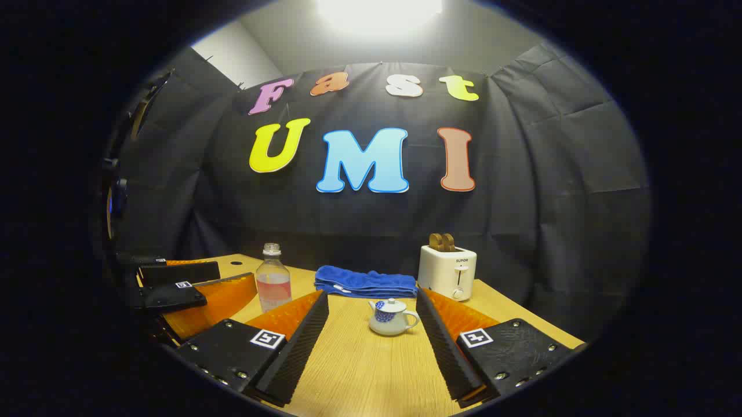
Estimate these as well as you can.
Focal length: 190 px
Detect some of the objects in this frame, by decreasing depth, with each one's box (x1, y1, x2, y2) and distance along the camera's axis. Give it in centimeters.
orange letter a: [310, 72, 349, 96], 78.6 cm
blue letter M: [317, 128, 409, 193], 69.3 cm
yellow letter U: [249, 118, 310, 173], 69.0 cm
blue towel: [315, 265, 417, 298], 52.7 cm
white toaster: [417, 245, 477, 301], 41.9 cm
white teapot: [368, 298, 420, 336], 28.1 cm
clear plastic bottle: [256, 243, 292, 313], 25.0 cm

